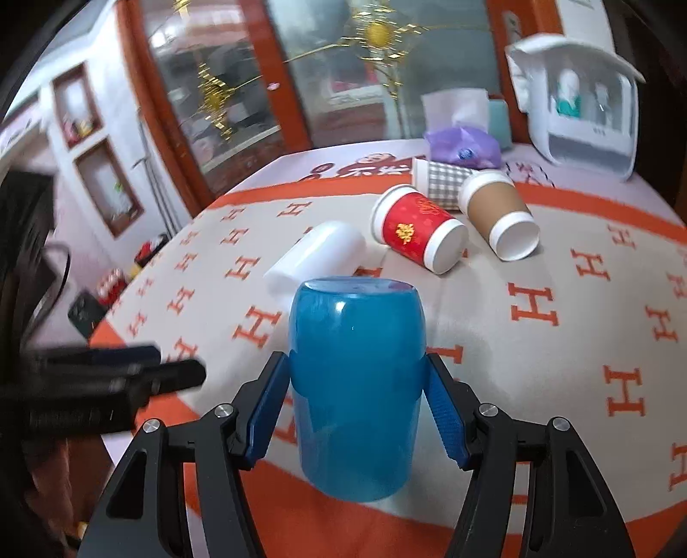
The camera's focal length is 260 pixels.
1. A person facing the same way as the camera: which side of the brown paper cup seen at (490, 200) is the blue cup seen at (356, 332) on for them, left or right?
left
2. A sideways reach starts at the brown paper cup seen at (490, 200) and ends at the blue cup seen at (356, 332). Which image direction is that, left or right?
left
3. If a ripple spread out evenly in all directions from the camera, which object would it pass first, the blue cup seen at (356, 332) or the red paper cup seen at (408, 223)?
the blue cup
